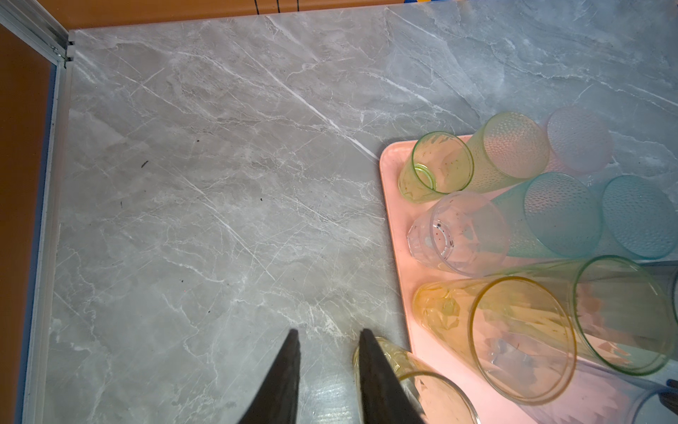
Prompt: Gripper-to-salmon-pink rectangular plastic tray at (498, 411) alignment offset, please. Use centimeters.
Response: Shift it 20.5 cm to the right and 25.2 cm down.

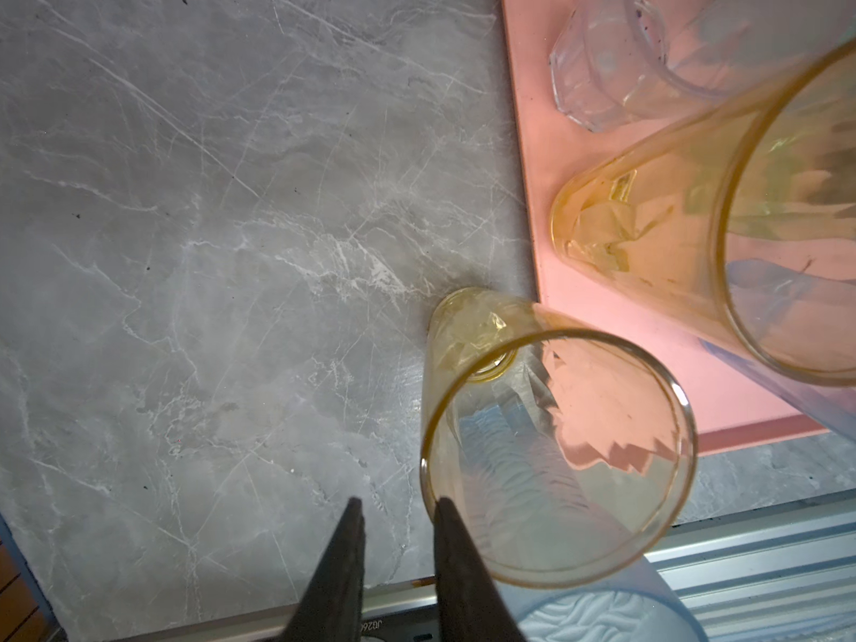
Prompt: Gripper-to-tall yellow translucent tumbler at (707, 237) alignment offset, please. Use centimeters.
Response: Shift it 7.8 cm to the right and 6.3 cm up.

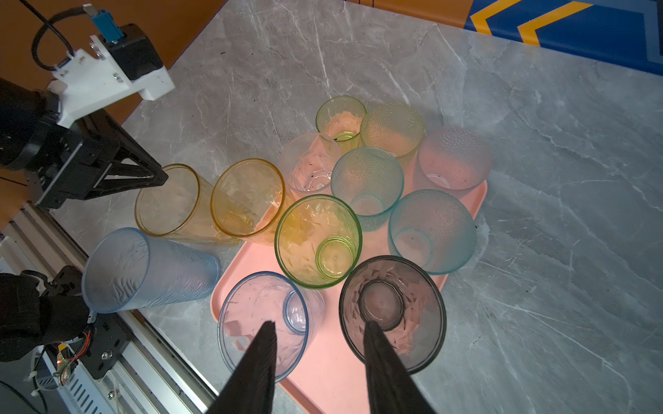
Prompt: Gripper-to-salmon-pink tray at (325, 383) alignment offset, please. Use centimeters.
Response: Shift it 0.1 cm to the right and 24.0 cm down.

